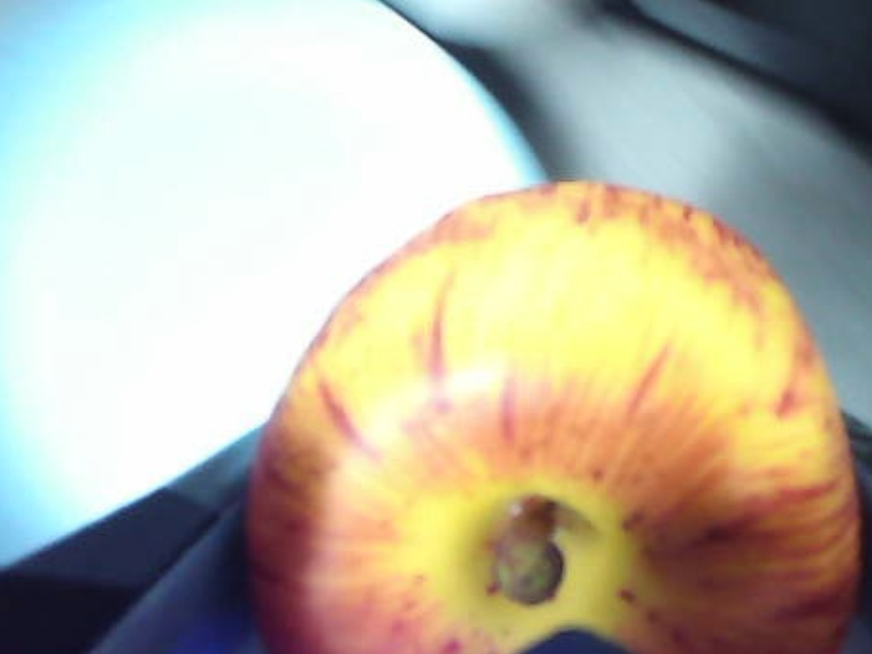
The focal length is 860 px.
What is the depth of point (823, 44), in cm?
23.5
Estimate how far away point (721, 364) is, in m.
0.075
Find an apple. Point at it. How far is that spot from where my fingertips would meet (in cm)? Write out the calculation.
Where the fingertips would meet: pixel (559, 408), depth: about 13.4 cm
Apple: pixel (565, 421), depth: about 7.3 cm
Ahead = object depth - fingertip depth = 7.3 - 13.4 = -6.1 cm
Right of the fingertips: about 0.1 cm
Down from the fingertips: about -1.1 cm
Distance = sqrt(ahead^2 + right^2 + down^2) = sqrt((-6.1)^2 + 0.1^2 + (-1.1)^2) = 6.2 cm
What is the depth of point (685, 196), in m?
0.247
